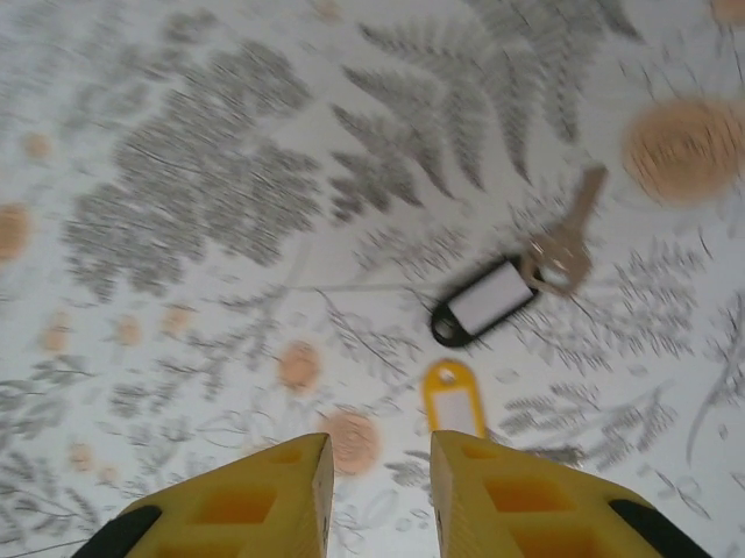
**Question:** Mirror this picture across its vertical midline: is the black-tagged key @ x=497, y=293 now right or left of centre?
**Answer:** left

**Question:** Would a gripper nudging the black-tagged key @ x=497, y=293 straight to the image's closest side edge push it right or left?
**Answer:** right

